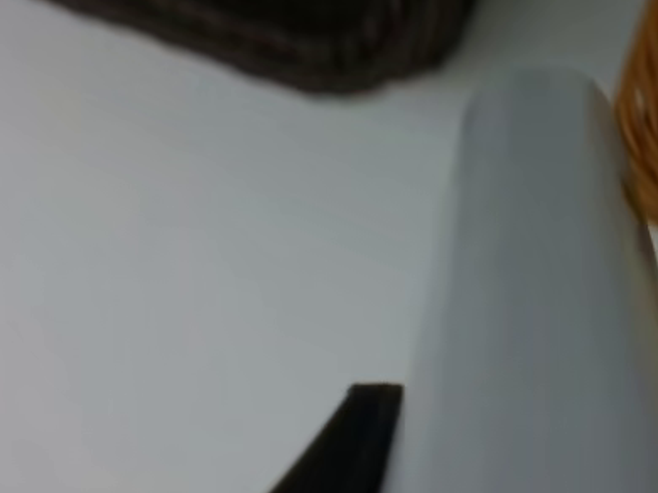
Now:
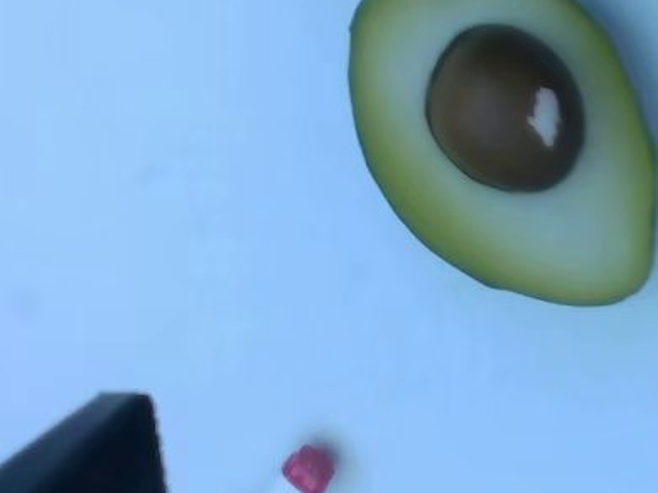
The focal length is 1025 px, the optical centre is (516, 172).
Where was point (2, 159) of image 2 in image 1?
[173, 464]
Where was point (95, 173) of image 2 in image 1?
[241, 465]
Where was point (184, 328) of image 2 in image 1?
out of view
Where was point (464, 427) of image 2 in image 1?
out of view
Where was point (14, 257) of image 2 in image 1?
out of view
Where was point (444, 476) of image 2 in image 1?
out of view
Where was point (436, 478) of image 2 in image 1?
out of view
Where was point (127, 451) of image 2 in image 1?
on the gripper
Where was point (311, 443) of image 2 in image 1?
out of view
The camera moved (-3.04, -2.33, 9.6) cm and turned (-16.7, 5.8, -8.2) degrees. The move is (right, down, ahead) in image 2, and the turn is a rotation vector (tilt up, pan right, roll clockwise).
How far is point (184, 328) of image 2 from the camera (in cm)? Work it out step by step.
Same point in image 1: out of view, so can't triangulate
Depth ≈ 30.0 cm
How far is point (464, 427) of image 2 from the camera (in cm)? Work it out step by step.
Same point in image 1: out of view, so can't triangulate
Depth ≈ 29.7 cm
